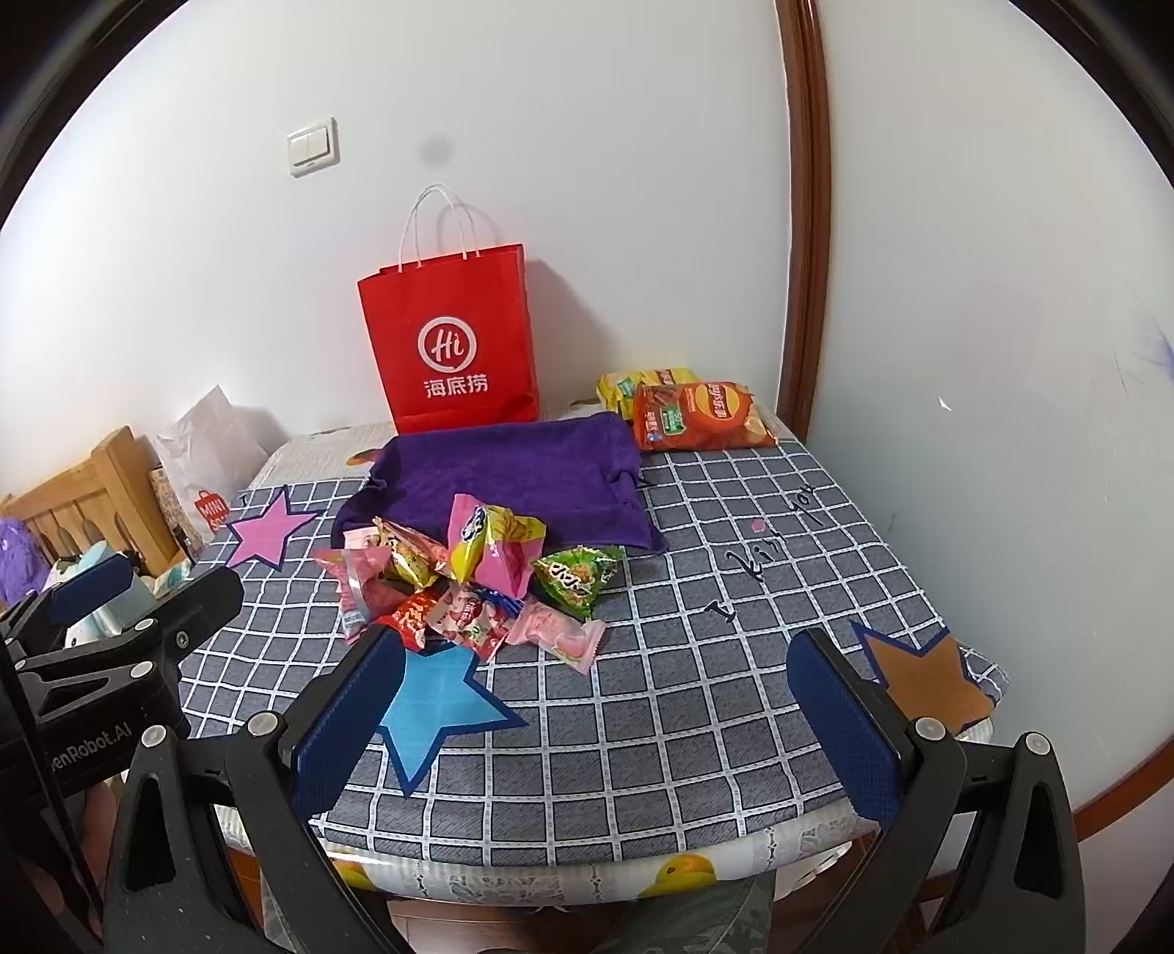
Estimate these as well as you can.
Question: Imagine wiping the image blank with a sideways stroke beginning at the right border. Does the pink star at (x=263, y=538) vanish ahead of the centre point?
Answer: no

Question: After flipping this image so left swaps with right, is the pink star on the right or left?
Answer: right

